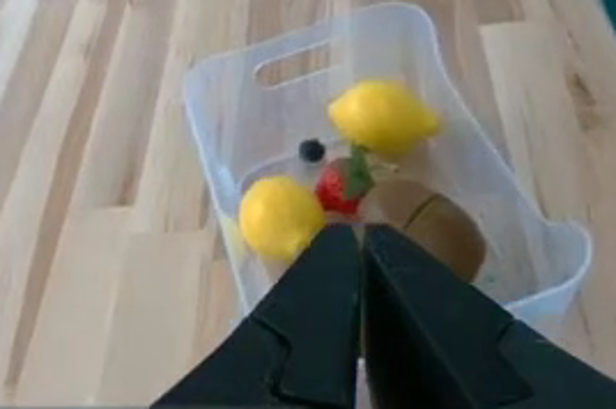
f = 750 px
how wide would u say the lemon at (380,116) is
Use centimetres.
4.6 centimetres

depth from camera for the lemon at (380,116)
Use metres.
0.403 metres

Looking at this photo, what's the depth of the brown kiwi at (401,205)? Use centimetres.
34.8 centimetres

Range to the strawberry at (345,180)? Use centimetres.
37.6 centimetres

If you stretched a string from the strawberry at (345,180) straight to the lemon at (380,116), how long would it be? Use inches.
1.8 inches

